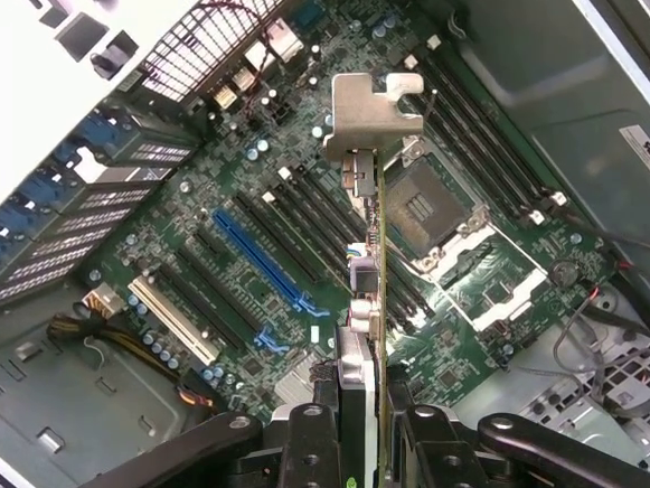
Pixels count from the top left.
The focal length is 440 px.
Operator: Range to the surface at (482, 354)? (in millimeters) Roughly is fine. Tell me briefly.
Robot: Close to 351 mm.
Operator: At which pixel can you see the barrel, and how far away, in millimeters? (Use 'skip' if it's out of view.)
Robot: skip
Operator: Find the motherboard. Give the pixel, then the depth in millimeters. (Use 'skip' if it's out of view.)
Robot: (256, 208), 331 mm
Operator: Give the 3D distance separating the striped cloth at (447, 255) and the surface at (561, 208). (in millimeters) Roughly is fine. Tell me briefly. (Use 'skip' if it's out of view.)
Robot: skip
